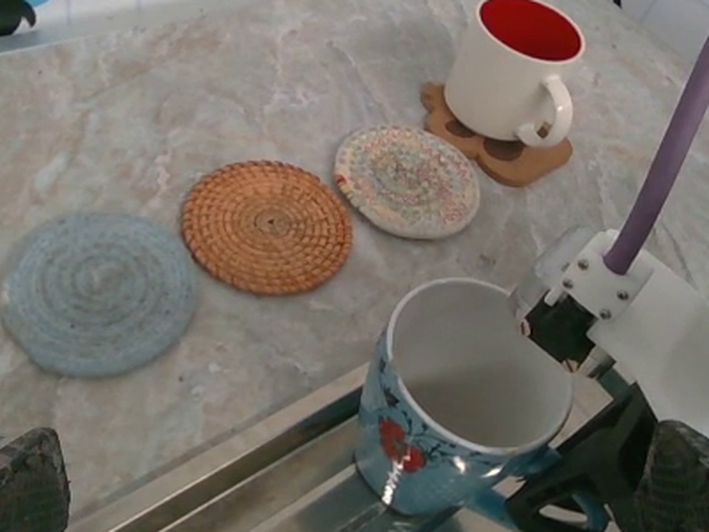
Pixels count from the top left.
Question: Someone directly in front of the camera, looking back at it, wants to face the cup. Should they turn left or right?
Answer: left

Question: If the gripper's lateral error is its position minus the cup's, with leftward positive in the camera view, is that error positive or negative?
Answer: positive

